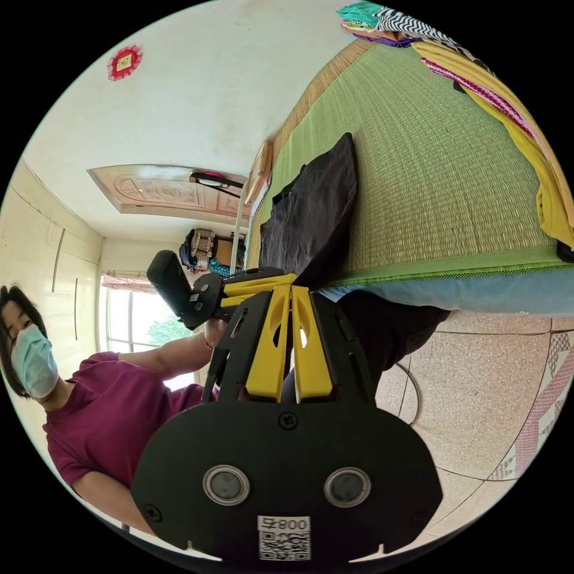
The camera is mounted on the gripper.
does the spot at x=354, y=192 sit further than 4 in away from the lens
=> yes
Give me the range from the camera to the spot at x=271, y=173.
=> about 31.4 in
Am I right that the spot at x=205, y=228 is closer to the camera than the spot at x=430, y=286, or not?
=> no
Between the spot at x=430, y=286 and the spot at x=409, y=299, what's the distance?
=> about 2.2 in
